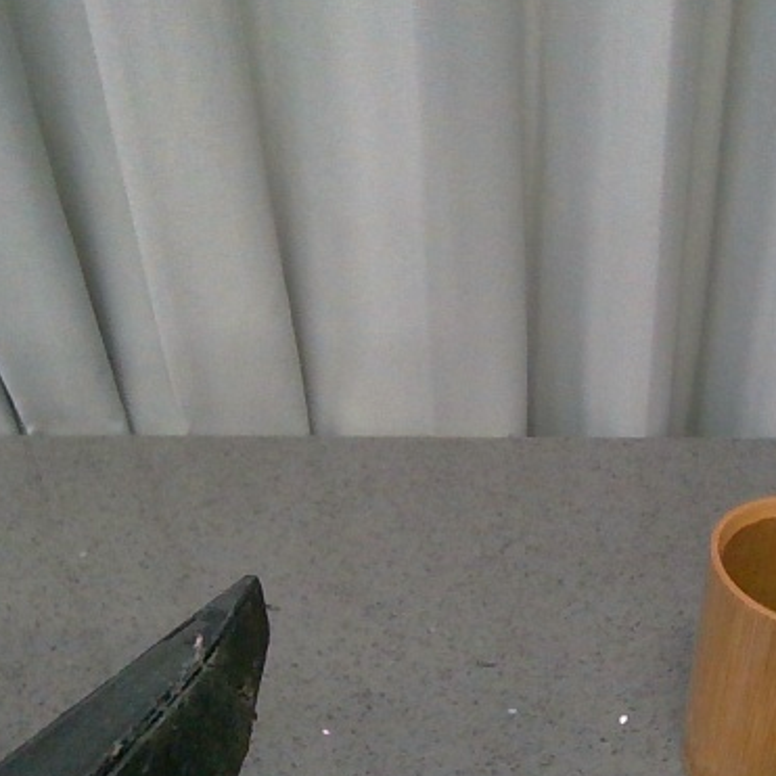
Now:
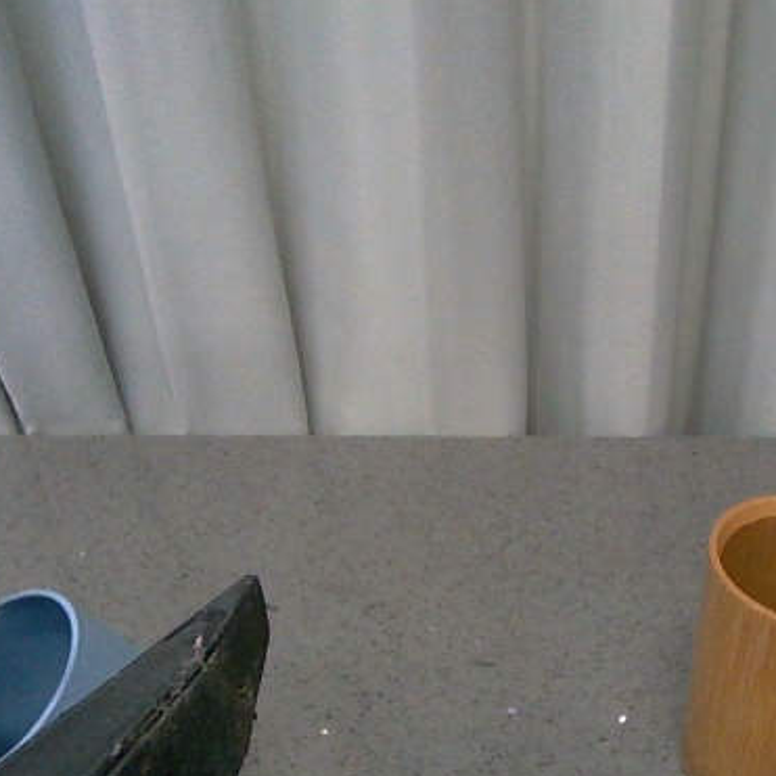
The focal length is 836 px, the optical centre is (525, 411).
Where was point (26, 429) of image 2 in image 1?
[26, 430]
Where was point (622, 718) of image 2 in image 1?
[623, 719]
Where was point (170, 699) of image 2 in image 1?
on the gripper
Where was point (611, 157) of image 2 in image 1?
[612, 159]
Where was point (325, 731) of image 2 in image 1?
[326, 731]
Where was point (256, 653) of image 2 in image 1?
on the gripper
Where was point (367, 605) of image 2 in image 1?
[368, 606]
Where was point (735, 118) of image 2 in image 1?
[736, 119]
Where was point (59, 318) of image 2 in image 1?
[60, 319]
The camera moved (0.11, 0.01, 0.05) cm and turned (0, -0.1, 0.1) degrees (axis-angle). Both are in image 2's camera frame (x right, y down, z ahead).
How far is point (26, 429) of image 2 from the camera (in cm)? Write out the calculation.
In image 1: (26, 430)
Lens distortion: small
With the camera's turn undone = (26, 430) rotated by (0, 0.1, -0.1) degrees = (28, 431)
Parallax in x = 28 - 26 = 2 px, too small to triangulate
Depth ≈ 65.4 cm
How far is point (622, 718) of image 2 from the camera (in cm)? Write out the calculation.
In image 1: (623, 719)
Lens distortion: small
With the camera's turn undone = (623, 719) rotated by (0, 0.1, -0.1) degrees = (625, 719)
Parallax in x = 625 - 622 = 3 px, too small to triangulate
Depth ≈ 42.3 cm
